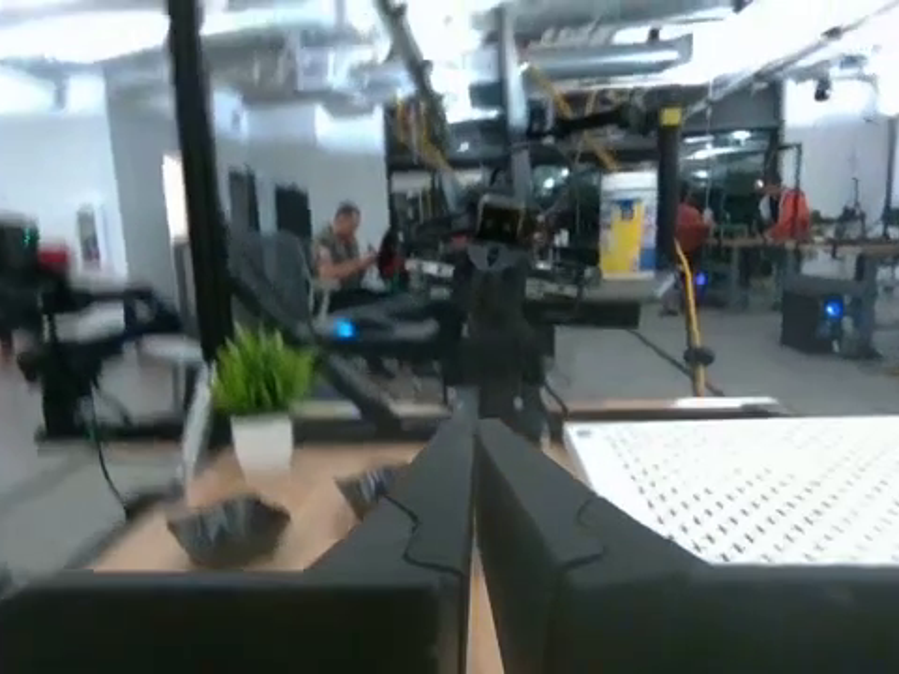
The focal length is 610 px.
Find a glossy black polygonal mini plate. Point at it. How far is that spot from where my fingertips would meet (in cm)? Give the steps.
Where the fingertips would meet: at (476, 445), depth ≈ 10.9 cm
Glossy black polygonal mini plate: at (229, 532), depth ≈ 49.5 cm
Ahead = object depth − fingertip depth = 49.5 − 10.9 = 38.6 cm
Right of the fingertips ≈ -16.4 cm
Down from the fingertips ≈ 13.7 cm
Straight-line distance = √(ahead² + right² + down²) = √(38.6² + (-16.4)² + 13.7²) = 44.1 cm
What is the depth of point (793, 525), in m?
0.257
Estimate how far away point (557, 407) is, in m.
0.810
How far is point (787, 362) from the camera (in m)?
4.264
